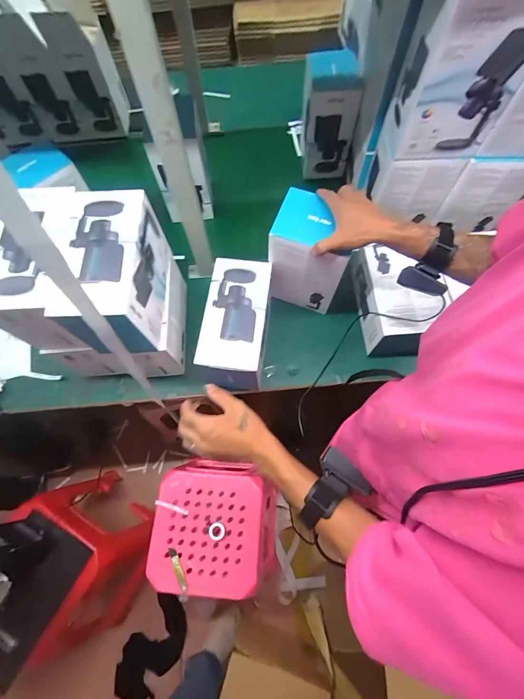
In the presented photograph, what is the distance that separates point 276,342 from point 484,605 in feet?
1.943

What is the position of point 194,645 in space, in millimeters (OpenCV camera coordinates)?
(-235, 1027, 1105)

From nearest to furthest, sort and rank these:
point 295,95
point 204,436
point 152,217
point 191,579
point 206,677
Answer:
point 204,436 < point 152,217 < point 191,579 < point 206,677 < point 295,95

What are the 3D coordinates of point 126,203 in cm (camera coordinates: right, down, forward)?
(-21.7, -23.4, 51.1)

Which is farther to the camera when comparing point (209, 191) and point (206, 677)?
point (206, 677)

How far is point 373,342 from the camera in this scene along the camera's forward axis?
0.669 m

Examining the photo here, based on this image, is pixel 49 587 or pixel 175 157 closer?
pixel 175 157

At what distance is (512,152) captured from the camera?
1.822ft

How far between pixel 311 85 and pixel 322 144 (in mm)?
117

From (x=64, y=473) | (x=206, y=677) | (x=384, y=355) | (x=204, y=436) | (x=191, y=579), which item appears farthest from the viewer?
(x=64, y=473)

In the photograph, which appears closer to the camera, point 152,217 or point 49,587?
point 152,217

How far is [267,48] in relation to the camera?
3.232 ft

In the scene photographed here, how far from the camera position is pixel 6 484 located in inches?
40.43

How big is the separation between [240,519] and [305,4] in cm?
148.9

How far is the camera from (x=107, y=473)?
130.9 centimetres

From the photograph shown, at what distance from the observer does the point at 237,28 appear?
3.029ft

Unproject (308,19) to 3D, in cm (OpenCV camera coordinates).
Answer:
(14.1, -100.6, 97.1)

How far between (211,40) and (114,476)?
1.562 m

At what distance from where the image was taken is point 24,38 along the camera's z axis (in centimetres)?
75.9

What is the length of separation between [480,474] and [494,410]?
4.3 cm

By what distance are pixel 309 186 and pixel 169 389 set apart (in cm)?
69.0

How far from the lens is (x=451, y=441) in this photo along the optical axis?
0.239m

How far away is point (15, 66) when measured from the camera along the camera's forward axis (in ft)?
2.534
